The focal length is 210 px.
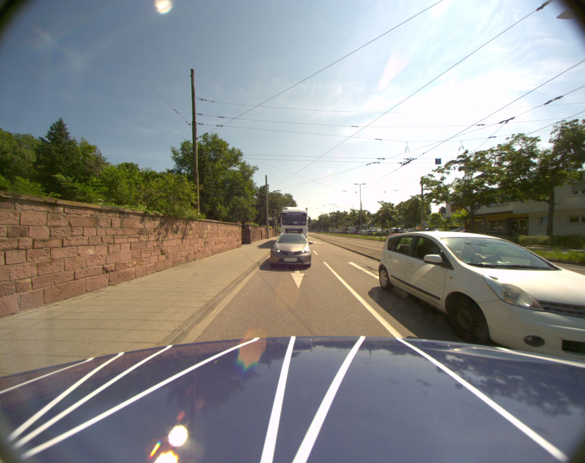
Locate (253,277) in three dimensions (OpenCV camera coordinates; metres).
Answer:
(-1.42, 1.57, 7.35)

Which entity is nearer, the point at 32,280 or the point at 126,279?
the point at 32,280

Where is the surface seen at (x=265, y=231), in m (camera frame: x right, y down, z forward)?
(-4.55, -0.43, 33.83)

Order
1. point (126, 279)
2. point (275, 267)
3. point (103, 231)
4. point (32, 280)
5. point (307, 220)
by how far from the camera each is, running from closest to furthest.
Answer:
1. point (32, 280)
2. point (103, 231)
3. point (126, 279)
4. point (275, 267)
5. point (307, 220)

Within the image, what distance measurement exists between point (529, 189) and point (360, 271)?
838 inches

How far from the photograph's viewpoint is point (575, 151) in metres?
16.8

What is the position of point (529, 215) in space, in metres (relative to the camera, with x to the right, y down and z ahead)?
(30.81, -2.44, 26.82)

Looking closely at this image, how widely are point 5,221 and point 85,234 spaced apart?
1294mm

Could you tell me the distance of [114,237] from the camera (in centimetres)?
523

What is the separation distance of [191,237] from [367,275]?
25.0ft

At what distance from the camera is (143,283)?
605 centimetres

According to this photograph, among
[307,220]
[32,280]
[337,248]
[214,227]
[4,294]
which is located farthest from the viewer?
[337,248]

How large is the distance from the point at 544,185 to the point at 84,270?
3211 cm

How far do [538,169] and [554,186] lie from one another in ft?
7.15

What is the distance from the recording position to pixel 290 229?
17.3 meters

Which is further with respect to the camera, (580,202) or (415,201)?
(415,201)

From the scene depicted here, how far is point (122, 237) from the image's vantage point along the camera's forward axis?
5502mm

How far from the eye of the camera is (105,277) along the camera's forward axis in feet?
16.3

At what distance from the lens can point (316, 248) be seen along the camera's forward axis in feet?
64.3

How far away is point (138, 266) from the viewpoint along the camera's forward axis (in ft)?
19.8

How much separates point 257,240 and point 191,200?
1849cm

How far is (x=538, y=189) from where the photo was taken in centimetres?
1809

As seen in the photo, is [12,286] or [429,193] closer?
[12,286]
